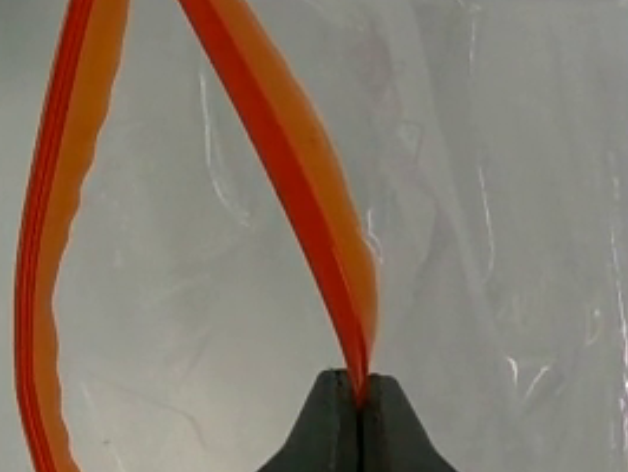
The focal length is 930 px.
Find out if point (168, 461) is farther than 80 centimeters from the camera No.
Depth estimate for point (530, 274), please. 32.1 centimeters.
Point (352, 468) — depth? 10.2 centimeters.
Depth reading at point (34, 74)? 34.0 centimeters.
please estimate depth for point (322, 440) 11.1 centimeters.
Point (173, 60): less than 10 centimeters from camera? No.
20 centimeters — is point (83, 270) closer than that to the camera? No.
